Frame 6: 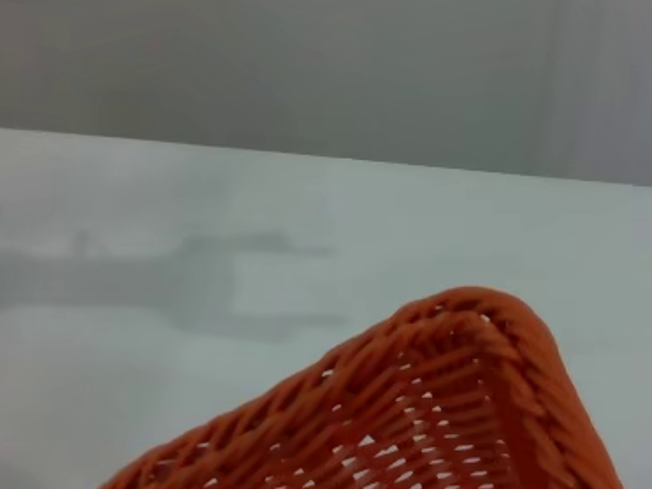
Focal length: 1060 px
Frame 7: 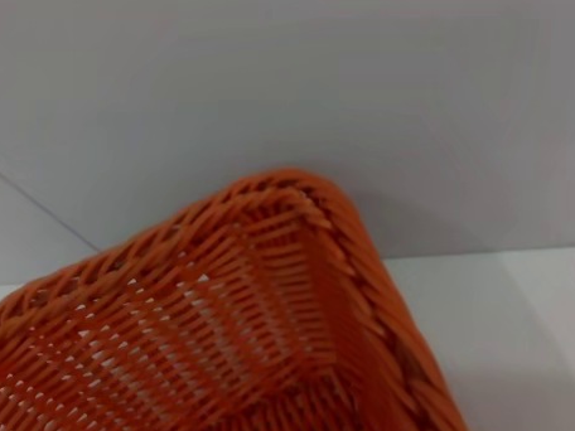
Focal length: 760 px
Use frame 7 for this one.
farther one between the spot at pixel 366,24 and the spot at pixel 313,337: The spot at pixel 313,337
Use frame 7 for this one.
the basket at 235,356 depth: 15 inches
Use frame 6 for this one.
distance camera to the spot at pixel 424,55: 33 inches
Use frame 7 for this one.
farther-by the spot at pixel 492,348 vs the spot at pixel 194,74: 4 inches
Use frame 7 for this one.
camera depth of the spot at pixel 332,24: 9 inches
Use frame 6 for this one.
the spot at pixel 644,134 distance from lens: 33 inches
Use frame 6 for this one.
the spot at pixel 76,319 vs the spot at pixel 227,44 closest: The spot at pixel 76,319
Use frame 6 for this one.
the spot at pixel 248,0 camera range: 33 inches
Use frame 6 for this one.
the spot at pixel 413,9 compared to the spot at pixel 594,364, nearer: The spot at pixel 594,364
